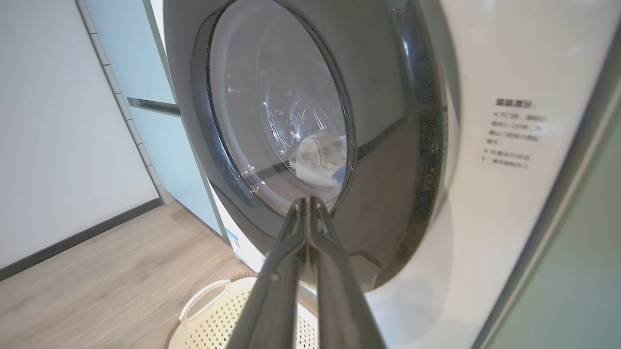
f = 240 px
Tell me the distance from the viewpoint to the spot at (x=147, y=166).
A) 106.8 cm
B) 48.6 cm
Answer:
A
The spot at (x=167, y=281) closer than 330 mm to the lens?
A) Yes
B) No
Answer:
B
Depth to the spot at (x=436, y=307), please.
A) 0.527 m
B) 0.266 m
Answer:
B
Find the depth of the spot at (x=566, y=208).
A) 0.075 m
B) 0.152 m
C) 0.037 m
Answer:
B
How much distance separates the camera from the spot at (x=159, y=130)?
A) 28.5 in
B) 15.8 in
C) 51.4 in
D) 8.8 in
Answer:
A
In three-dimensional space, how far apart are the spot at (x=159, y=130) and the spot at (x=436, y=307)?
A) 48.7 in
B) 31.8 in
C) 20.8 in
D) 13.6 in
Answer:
B
